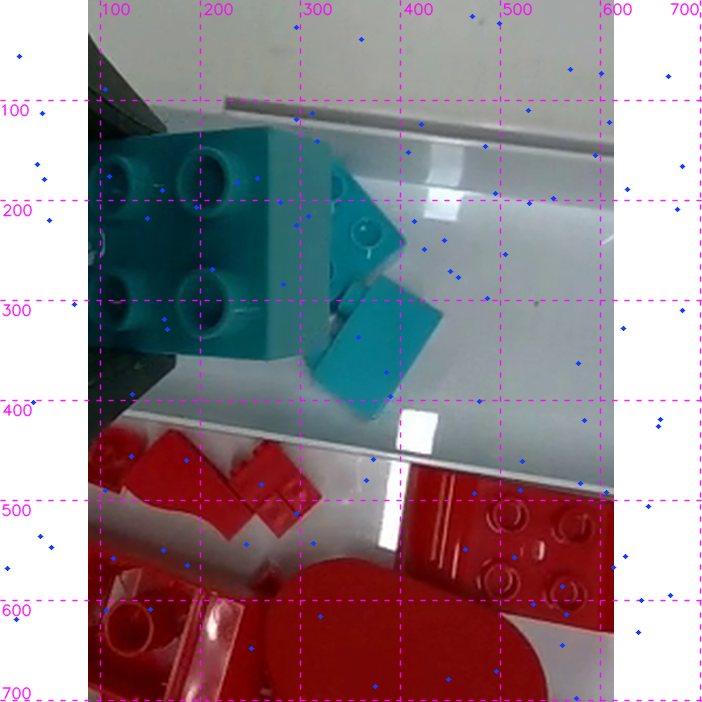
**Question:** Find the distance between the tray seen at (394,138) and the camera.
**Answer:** about 21.2 centimeters

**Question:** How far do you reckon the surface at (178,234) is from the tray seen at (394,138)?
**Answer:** about 10.9 centimeters

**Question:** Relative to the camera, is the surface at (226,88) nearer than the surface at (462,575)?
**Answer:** no

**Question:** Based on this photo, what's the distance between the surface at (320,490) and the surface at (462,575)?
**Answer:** about 4.4 centimeters

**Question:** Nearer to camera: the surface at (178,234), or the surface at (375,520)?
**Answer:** the surface at (178,234)

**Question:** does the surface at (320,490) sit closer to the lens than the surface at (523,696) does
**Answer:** no

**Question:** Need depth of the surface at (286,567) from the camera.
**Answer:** about 23.3 centimeters

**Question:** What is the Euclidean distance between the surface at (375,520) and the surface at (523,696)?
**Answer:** about 6.0 centimeters

